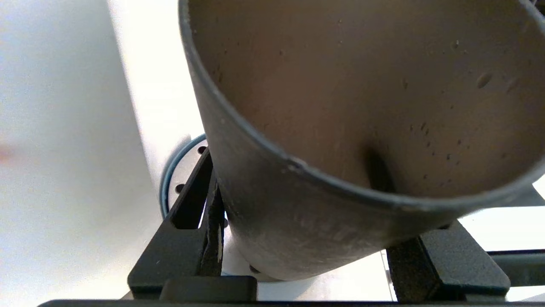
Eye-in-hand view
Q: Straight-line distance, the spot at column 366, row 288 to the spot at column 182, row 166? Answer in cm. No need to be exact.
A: 16
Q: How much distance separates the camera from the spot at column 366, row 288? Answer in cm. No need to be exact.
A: 21
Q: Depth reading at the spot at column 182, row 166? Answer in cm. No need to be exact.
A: 20
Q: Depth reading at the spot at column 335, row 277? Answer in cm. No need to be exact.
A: 21
